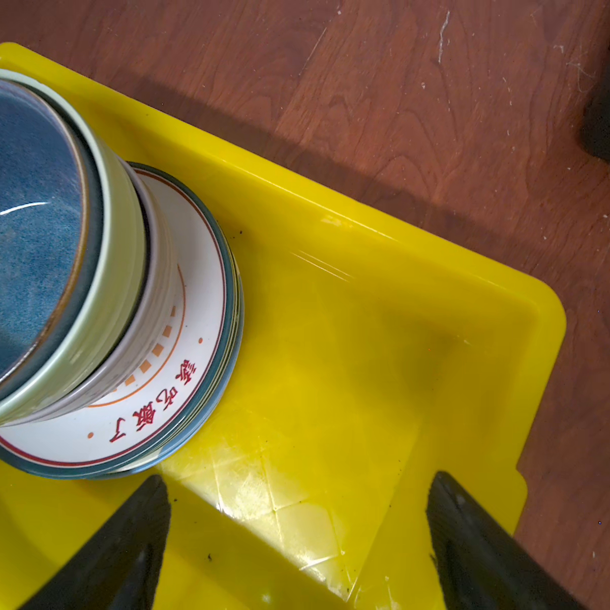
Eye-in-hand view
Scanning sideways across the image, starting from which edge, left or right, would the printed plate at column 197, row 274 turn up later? right
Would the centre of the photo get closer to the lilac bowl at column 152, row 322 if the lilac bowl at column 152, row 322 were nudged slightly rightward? yes
